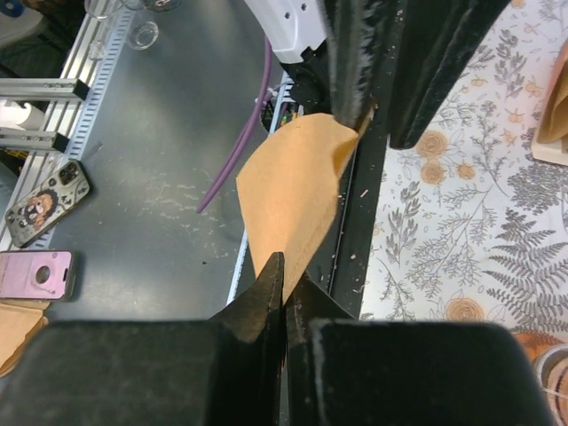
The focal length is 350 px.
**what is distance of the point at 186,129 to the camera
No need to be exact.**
I'd estimate 0.56 m.

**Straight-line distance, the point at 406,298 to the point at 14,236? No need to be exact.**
That's roughly 0.62 m.

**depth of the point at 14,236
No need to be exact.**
Looks like 0.57 m.

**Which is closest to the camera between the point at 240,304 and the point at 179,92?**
The point at 240,304, by the look of it.

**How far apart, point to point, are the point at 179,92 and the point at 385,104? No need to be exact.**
0.34 m

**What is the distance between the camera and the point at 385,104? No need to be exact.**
About 0.49 m from the camera.

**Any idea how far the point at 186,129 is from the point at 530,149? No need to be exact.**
About 0.48 m, straight-line.

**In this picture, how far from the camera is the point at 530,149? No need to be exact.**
Somewhere near 0.42 m.

